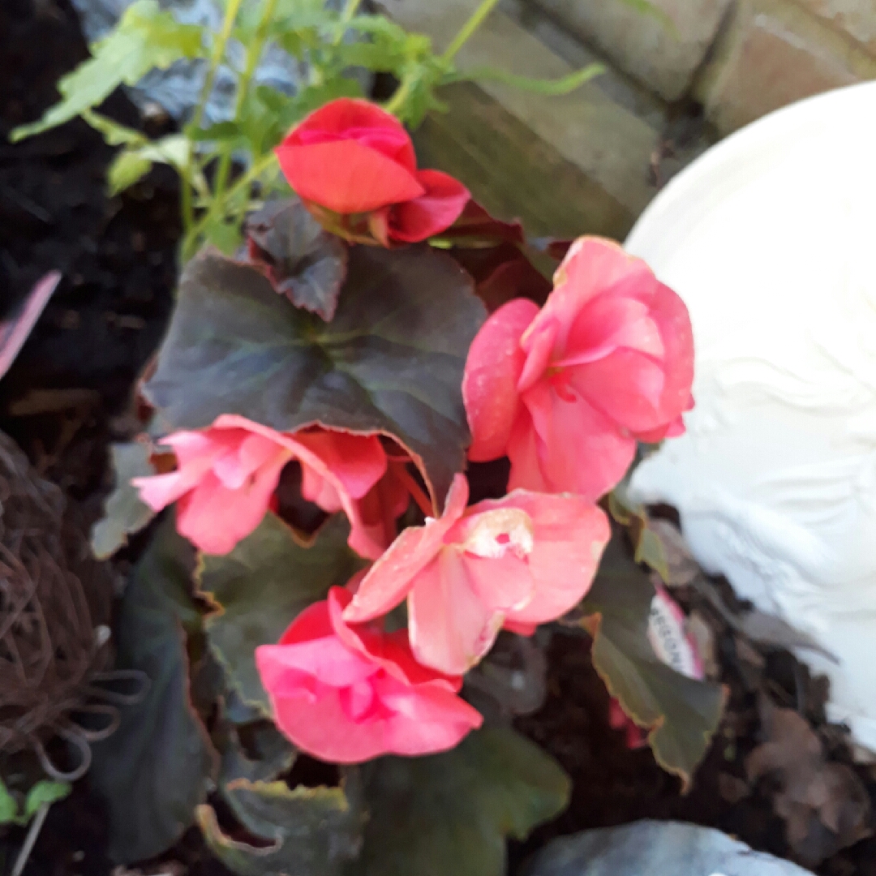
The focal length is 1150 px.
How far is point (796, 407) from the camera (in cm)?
43.3
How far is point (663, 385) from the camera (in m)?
0.30
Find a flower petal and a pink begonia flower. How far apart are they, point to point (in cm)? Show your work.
Flower petal: at (495, 379), depth ≈ 29.8 cm
Pink begonia flower: at (581, 374), depth ≈ 31.1 cm
Offset across the image ≈ 2.4 cm
Depth offset = 31.1 − 29.8 = 1.3 cm
Distance = √(offset across the image² + depth offset²) = √(2.4² + 1.3²) = 2.7 cm
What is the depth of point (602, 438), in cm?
31.2
